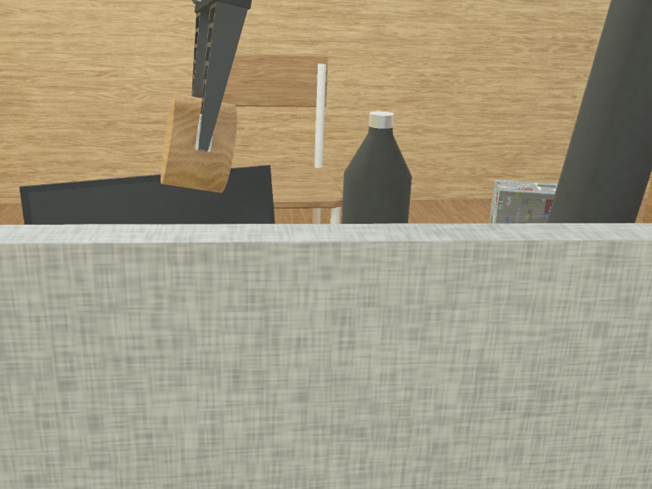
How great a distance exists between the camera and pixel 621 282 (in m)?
0.28

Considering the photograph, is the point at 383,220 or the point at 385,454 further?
the point at 383,220

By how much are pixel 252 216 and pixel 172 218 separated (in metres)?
0.12

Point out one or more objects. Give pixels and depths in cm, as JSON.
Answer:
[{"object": "cylinder", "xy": [184, 152], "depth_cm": 41.6}]

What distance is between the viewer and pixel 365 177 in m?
0.86

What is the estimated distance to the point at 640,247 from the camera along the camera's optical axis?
0.27 meters

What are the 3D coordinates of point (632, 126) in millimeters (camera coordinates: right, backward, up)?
(281, -637, 108)

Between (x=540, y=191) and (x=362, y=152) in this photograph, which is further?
(x=540, y=191)

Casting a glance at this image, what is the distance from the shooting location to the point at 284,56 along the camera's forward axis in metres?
2.35

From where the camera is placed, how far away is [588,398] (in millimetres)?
296

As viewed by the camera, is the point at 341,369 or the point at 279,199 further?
the point at 279,199

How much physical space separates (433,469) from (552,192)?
28.33 inches

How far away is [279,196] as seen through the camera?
2.13 m

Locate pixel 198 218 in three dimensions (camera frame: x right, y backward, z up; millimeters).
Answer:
(-177, -967, 36)

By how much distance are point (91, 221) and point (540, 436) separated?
0.73m

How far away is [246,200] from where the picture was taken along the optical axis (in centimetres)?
99.6

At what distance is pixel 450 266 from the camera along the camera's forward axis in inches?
10.48

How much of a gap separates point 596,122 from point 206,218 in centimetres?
53.4
